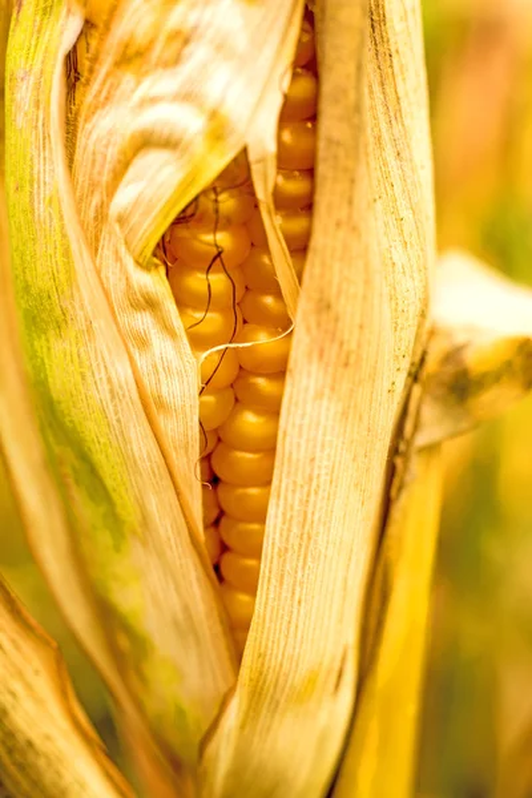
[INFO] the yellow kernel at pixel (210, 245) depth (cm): 11
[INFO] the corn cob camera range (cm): 12
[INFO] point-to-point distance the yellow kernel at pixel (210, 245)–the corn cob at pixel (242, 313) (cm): 1
